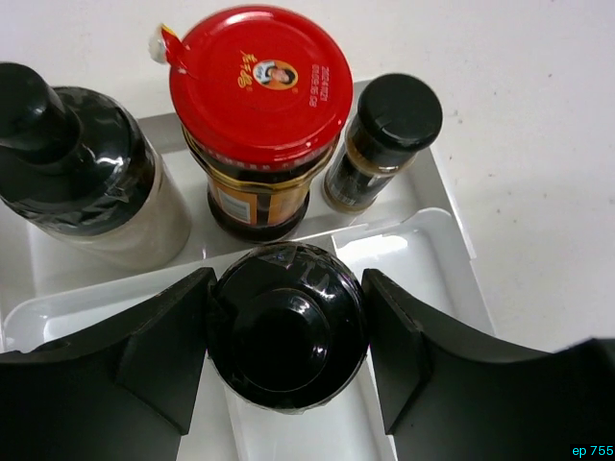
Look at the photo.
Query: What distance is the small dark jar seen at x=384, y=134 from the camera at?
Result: 16.9 cm
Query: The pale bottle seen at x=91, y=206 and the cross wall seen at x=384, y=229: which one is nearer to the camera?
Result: The pale bottle
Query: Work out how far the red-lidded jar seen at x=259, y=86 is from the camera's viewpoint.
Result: 13.0 cm
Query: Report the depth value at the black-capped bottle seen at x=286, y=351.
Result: 11.8 cm
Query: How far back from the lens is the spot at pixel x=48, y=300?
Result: 19.8 cm
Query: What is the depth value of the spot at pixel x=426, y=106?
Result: 17.5 cm
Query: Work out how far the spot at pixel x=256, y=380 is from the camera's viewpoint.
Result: 11.9 cm
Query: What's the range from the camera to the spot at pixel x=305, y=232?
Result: 26.0 cm
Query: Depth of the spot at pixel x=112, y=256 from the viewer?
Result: 19.8 cm
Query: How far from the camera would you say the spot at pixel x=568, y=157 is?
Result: 31.0 cm
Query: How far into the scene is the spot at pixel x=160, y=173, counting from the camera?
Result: 17.3 cm
